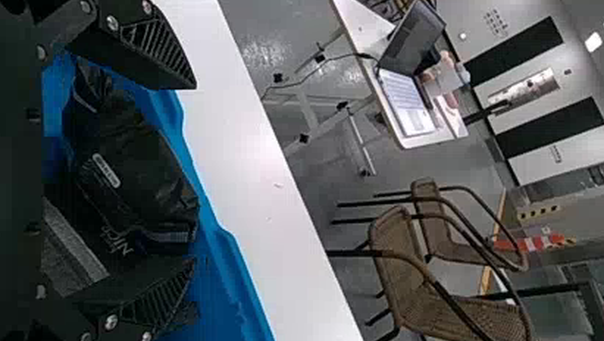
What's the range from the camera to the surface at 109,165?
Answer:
approximately 0.16 metres
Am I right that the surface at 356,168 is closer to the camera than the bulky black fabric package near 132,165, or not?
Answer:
no
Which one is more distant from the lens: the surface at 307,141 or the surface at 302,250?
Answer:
the surface at 307,141
